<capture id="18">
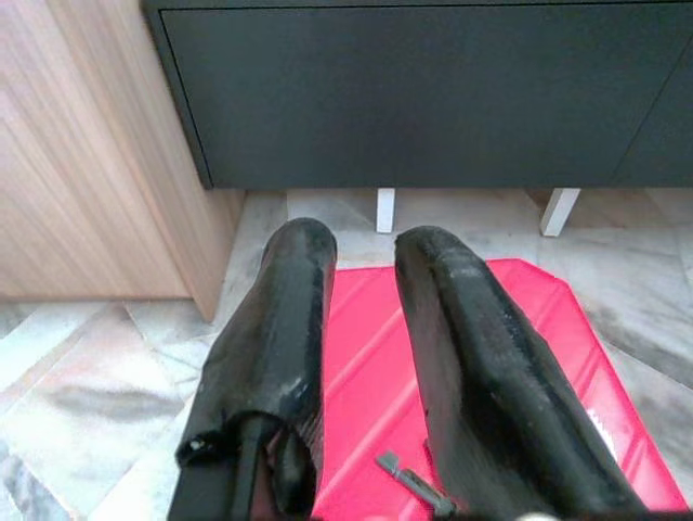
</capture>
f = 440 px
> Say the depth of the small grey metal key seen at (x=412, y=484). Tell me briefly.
Approximately 28.1cm.
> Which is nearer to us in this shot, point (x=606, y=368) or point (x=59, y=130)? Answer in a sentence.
Point (x=606, y=368) is nearer.
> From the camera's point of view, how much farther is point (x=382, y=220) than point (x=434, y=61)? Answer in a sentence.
My estimate is 36.5cm.
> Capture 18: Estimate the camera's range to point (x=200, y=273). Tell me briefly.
Maybe 83.0cm.
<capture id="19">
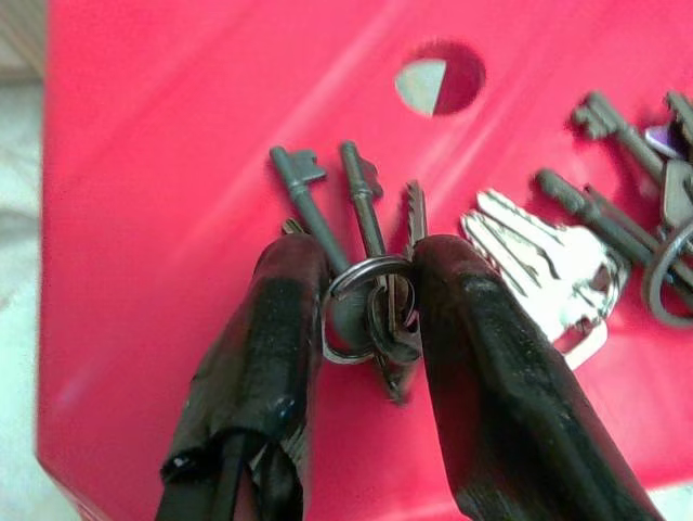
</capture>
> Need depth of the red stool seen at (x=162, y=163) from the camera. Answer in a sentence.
That's 12.8cm.
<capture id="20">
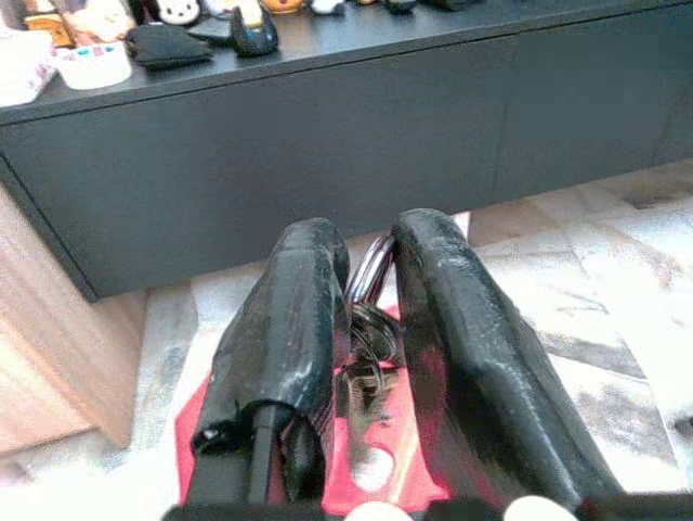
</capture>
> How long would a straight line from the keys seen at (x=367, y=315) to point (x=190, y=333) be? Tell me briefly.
96.7cm
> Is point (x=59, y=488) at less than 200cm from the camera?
yes
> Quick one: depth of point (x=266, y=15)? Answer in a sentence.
The camera is 62.8cm from point (x=266, y=15).
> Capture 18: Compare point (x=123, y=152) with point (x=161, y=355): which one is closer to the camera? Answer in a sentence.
That's point (x=123, y=152).
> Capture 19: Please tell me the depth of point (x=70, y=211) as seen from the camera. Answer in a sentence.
It's about 12.2cm away.
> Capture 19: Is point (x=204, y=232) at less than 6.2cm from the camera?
no
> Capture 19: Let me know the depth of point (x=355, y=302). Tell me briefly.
Maybe 11.9cm.
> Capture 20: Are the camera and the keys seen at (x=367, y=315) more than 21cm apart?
no
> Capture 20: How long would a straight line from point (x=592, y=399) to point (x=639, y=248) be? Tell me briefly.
Close to 46.5cm.
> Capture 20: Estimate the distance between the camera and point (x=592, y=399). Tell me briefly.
Approximately 77.7cm.
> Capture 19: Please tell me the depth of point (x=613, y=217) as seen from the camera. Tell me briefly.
Approximately 11.9cm.
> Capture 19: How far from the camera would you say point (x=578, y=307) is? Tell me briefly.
Maybe 11.2cm.
